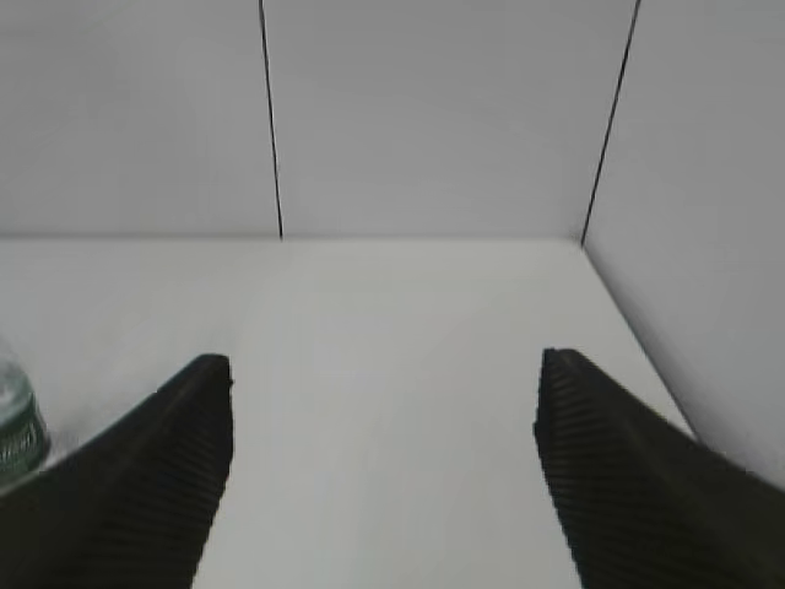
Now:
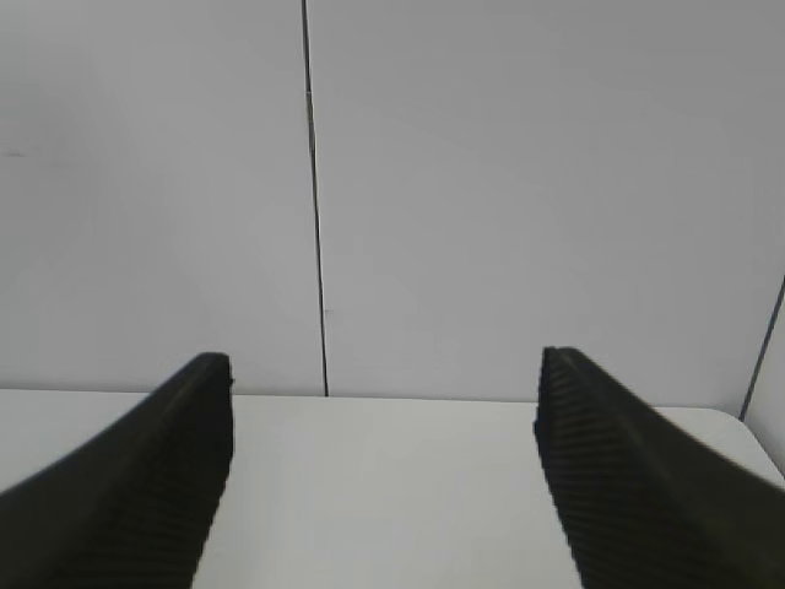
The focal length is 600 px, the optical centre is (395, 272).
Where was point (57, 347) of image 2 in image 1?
[67, 197]
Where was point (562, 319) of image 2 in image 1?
[455, 172]
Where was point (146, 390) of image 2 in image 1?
[141, 232]
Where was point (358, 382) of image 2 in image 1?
[306, 224]
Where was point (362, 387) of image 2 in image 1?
[309, 227]
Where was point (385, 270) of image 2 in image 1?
[325, 134]
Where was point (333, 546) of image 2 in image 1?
[292, 315]
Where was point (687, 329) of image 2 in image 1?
[542, 179]
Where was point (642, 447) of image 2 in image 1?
on the gripper
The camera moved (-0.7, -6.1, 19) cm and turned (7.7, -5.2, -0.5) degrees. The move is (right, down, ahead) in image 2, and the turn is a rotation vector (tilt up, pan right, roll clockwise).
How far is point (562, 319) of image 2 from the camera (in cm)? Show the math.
Same point in image 1: (455, 172)
Lens distortion: small
Corrected for the turn = (455, 172) rotated by (-7.7, 5.2, 0.5) degrees = (510, 254)
Parallax in y = 254 − 319 = -65 px
Pixels from centre = 254 − 272 = -18 px
Depth = (focal length × move down − pixels from centre × move ahead) / parallax = (600 × (-6.1) − (-18) × 19) / (-65) = (-3660 − (-342)) / (-65) = -3318 / (-65) = 51.0 cm
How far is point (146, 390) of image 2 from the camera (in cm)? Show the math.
Same point in image 1: (141, 232)
Lens distortion: small
Corrected for the turn = (141, 232) rotated by (-7.7, 5.2, 0.5) degrees = (203, 311)
Parallax in y = 311 − 390 = -79 px
Pixels from centre = 311 − 272 = 39 px
Depth = (focal length × move down − pixels from centre × move ahead) / parallax = (600 × (-6.1) − 39 × 19) / (-79) = (-3660 − 741) / (-79) = -4401 / (-79) = 55.7 cm
